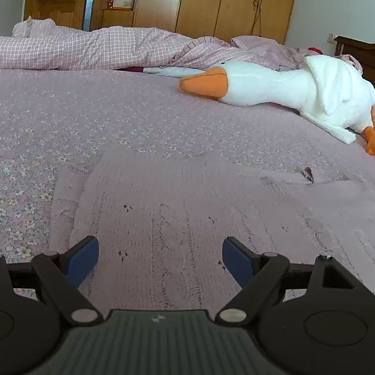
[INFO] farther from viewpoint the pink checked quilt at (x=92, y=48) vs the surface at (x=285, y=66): surface at (x=285, y=66)
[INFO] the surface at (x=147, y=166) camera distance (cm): 29.3
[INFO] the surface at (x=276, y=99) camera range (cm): 70.8
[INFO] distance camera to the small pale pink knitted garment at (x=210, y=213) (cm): 25.2
